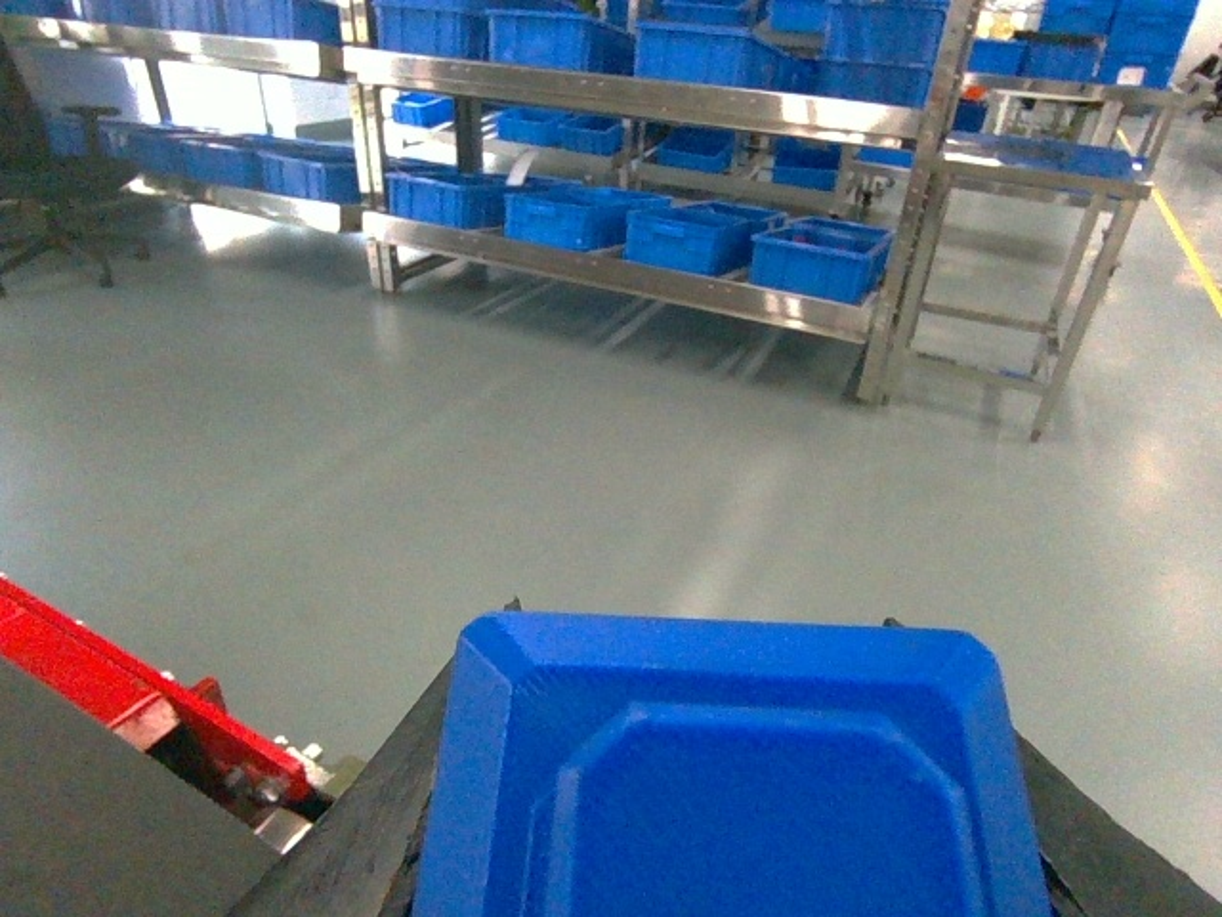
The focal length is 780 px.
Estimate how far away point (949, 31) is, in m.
1.978
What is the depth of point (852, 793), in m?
0.062
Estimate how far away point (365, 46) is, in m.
2.640
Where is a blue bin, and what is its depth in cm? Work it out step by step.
Pixel: (638, 765)
Opposite edges: (438, 765), (1018, 765)
Size in the image = 1018 − 438 = 580 px
Actual size ≈ 4.9 cm
Depth = focal length × actual size ÷ size in the image = 780 × 4.9 ÷ 580 = 6.6 cm
